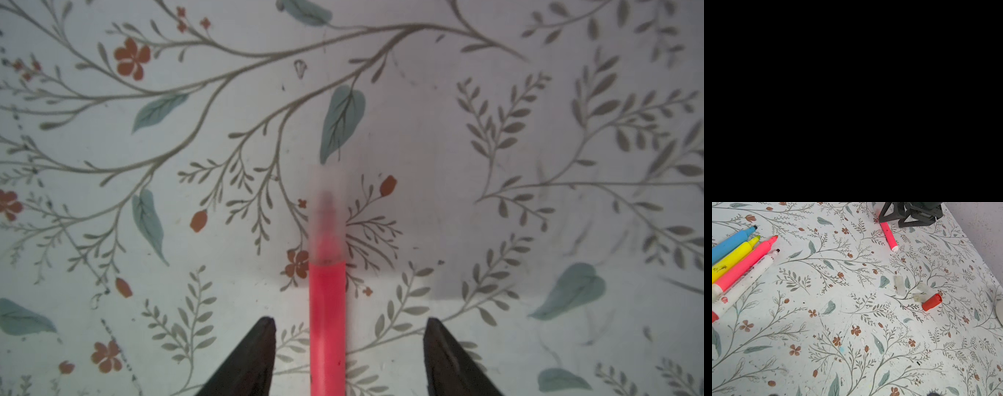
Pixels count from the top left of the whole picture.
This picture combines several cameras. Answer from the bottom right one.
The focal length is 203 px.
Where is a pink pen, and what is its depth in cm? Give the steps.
Position in the image: (888, 237)
Endpoints: (883, 222), (896, 252)
Span in the image = √((896 − 883)² + (252 − 222)²) = 33 px
Physical span ≈ 7.8 cm
Distance from the camera = focal length × physical span ÷ span in the image = 203 × 7.8 ÷ 33 = 48.0 cm
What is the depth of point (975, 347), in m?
0.410
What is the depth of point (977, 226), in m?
0.726
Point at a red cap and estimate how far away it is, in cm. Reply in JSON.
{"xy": [931, 302], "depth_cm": 38.4}
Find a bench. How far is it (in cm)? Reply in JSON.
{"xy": [865, 360], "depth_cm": 28.6}
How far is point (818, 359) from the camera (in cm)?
25.8
